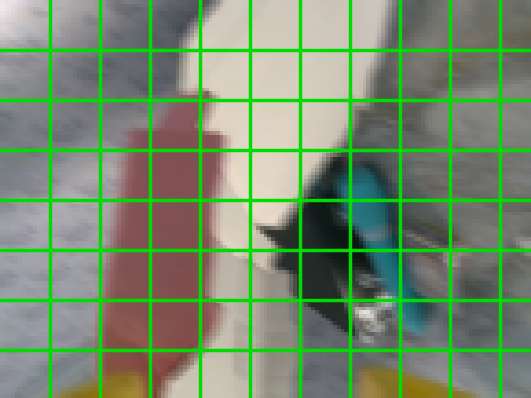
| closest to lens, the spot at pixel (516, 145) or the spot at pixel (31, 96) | The spot at pixel (516, 145). |
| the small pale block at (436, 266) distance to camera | 43.7 centimetres. |
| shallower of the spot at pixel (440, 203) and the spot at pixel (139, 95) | The spot at pixel (440, 203). |
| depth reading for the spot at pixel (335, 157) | 50.3 centimetres. |
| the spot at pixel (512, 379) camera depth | 46.6 centimetres. |
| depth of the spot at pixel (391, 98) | 39.0 centimetres. |
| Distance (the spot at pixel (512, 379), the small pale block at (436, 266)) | 15.8 centimetres. |
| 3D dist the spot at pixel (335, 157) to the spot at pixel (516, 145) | 21.2 centimetres. |
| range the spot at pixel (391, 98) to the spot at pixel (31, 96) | 38.4 centimetres. |
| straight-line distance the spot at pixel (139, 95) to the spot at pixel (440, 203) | 39.4 centimetres. |
